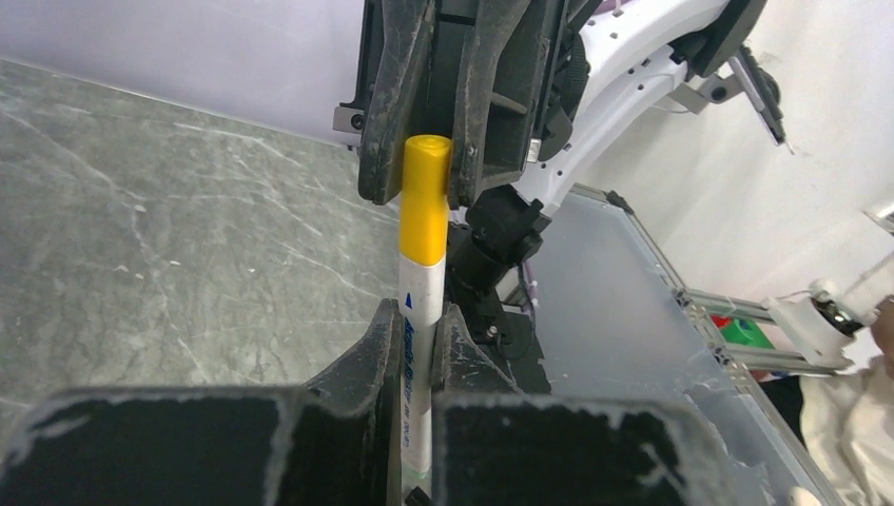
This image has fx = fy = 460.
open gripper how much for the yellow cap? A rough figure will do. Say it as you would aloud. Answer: Eleven millimetres.
